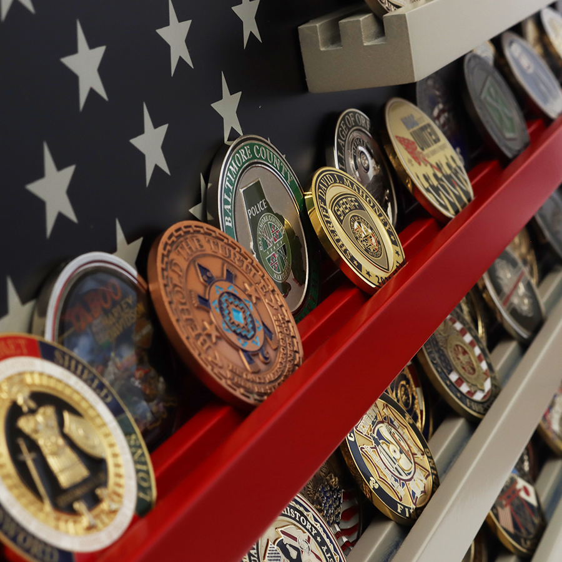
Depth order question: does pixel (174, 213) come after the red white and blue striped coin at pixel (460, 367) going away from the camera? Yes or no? no
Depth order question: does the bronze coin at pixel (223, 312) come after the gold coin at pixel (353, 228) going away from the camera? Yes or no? no
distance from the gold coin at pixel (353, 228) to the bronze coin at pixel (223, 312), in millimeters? Best guess: 62 millimeters.
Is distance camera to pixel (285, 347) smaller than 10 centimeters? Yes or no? no
